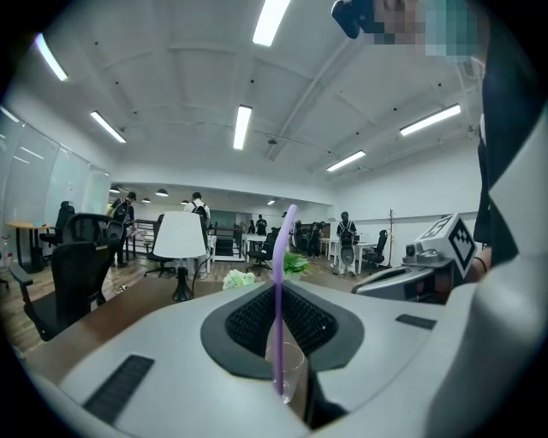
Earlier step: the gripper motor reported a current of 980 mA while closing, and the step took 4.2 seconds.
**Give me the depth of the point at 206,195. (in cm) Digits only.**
443

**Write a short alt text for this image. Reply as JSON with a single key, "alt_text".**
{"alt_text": "Wide-angle gripper view of a purple straw in a clear cup, with an open office of chairs, desks and people behind it."}

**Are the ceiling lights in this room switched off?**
No, they're on.

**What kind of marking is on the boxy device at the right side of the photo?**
A black-and-white square marker pattern

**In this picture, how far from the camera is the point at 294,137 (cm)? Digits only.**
307

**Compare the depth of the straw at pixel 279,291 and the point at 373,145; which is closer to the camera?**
straw at pixel 279,291

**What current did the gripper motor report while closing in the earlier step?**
The gripper motor reported a current of 980 mA.

